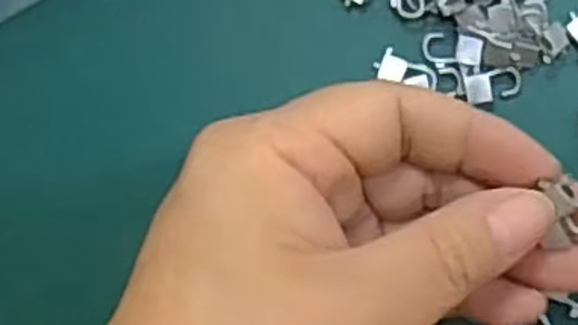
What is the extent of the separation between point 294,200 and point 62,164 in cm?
10.2

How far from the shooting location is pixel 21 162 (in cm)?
27.5

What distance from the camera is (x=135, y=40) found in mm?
269

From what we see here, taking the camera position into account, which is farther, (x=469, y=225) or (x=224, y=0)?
(x=224, y=0)

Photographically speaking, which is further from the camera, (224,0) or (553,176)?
(224,0)

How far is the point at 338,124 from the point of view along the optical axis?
0.204 meters

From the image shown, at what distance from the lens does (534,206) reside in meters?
0.209

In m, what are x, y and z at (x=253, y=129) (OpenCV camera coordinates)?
(-0.007, -0.007, 0.202)

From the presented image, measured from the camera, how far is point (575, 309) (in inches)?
9.78

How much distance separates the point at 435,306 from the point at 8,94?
0.464 feet

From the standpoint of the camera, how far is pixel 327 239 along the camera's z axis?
197 millimetres

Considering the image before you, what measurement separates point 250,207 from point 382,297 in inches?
1.27

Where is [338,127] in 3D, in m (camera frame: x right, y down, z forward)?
(0.011, -0.008, 0.204)

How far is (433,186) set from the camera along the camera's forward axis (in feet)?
0.733

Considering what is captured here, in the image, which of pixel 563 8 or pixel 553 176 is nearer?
pixel 553 176

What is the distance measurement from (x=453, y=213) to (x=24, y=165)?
131 mm

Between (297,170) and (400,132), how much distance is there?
0.028 meters

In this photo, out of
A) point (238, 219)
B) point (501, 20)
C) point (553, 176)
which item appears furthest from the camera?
point (501, 20)

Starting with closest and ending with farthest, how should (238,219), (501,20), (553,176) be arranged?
(238,219) < (553,176) < (501,20)

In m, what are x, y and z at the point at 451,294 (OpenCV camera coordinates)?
(0.035, 0.028, 0.199)

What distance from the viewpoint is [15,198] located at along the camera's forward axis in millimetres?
276

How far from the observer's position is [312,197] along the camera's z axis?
0.197 m
